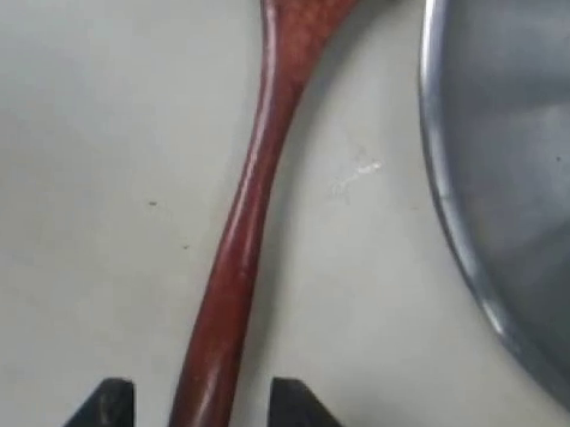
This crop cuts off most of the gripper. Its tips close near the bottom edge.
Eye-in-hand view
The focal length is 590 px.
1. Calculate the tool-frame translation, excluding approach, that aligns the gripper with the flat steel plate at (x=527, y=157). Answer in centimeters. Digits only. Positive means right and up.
(7.7, 4.6)
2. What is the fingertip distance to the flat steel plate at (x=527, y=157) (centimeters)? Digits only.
9.8
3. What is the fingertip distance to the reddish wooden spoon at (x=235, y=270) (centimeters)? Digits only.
3.7
